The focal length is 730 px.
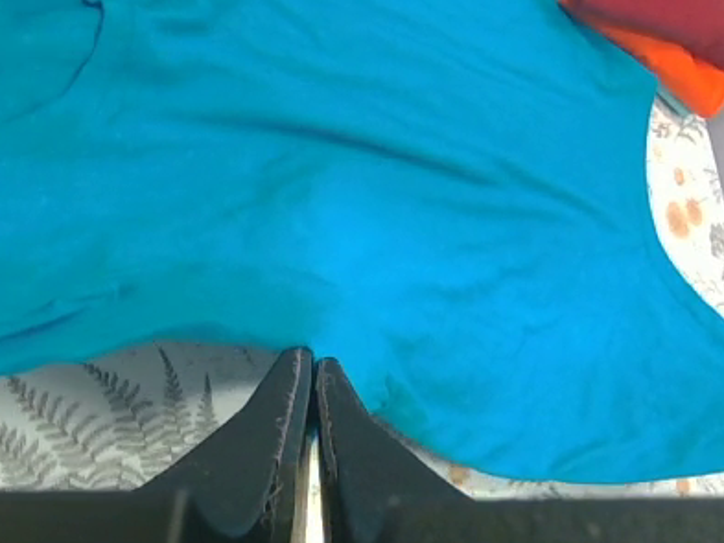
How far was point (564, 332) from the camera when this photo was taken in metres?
0.537

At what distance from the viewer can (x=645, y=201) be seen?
655mm

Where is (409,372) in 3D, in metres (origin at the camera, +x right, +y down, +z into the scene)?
(0.028, 0.060, 0.433)

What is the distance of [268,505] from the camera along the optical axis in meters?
0.073

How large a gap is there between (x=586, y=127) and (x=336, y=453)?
1.963 ft

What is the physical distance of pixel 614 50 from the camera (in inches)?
26.83

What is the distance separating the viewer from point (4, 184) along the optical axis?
1.051 ft

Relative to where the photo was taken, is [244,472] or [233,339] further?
[233,339]

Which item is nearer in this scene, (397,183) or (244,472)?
(244,472)

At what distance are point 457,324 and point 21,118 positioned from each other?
0.284m

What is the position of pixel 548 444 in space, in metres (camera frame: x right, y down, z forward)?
(0.124, 0.116, 0.490)

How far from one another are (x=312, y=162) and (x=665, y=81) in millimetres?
445

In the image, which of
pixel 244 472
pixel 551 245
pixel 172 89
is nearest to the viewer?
pixel 244 472

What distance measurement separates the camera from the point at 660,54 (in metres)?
0.692

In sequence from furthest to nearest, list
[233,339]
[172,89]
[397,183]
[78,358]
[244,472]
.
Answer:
[397,183], [172,89], [233,339], [78,358], [244,472]

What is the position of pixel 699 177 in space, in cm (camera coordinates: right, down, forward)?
(34.7, -9.7, 76.6)

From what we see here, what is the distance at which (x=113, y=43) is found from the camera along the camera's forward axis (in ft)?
1.221

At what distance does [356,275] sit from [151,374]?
140mm

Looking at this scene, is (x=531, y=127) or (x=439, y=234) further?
(x=531, y=127)

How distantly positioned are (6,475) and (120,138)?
0.563 feet

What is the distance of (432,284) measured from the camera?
47.0 cm

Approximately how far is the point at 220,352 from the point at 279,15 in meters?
0.218

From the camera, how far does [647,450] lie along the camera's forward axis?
1.735ft
